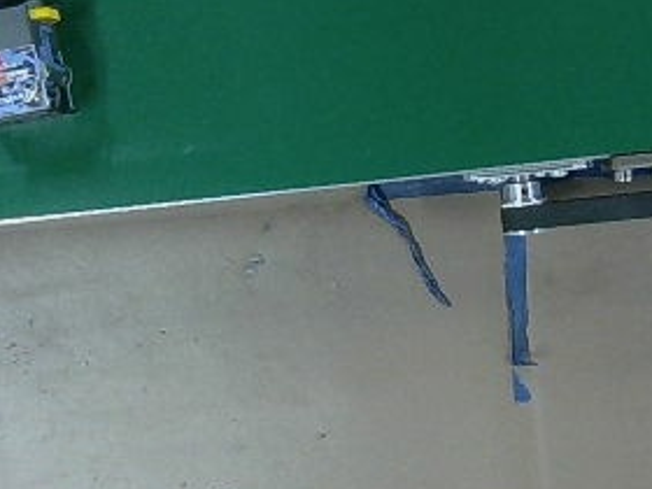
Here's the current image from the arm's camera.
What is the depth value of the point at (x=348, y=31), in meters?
It's roughly 0.414 meters from the lens.
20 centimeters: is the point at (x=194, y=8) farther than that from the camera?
Yep
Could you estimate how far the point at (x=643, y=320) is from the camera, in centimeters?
I'd estimate 47.7 centimeters.
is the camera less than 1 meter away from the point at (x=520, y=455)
Yep
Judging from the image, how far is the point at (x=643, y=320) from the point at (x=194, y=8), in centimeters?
Straight line: 23.5 centimeters.
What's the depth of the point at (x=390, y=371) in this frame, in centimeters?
It's roughly 48.9 centimeters from the lens.
